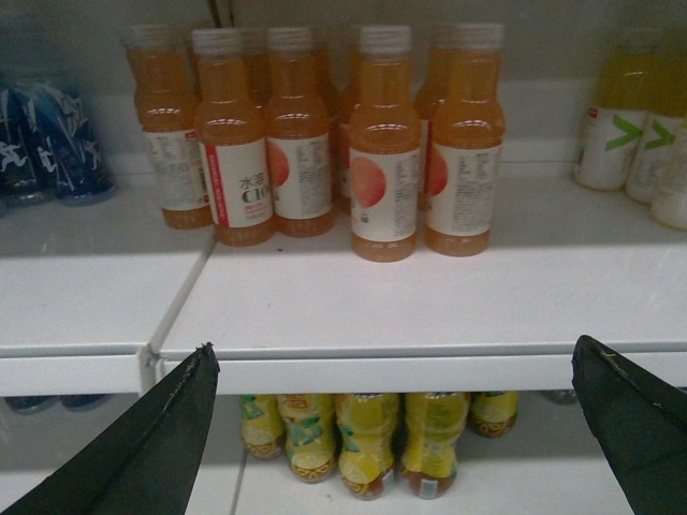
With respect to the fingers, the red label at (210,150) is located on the left.
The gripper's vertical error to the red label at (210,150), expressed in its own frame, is 1.3 inches down.
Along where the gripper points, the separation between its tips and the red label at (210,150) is 12.4 inches.
